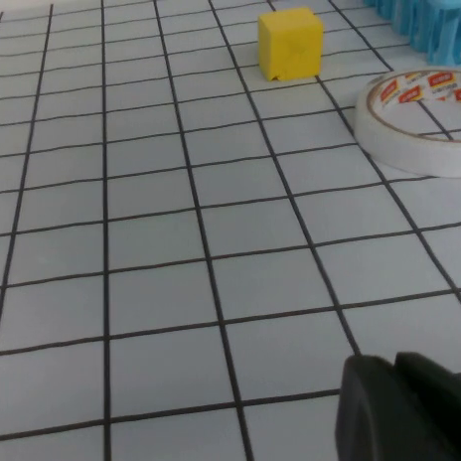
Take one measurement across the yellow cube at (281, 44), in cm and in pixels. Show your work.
True size ≈ 4.7 cm
Endpoints: (258, 44), (322, 44)
Apparent size = 322 - 258 = 64 px
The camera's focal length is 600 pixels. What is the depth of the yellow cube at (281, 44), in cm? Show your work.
Depth = focal length × true size / apparent size = 600 × 4.7 / 64 = 44.1 cm
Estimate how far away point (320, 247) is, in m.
0.314
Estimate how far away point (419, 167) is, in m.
0.349
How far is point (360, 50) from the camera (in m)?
0.488
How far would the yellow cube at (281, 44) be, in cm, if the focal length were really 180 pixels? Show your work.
Depth = focal length × true size / apparent size = 180 × 4.7 / 64 = 13.2 cm
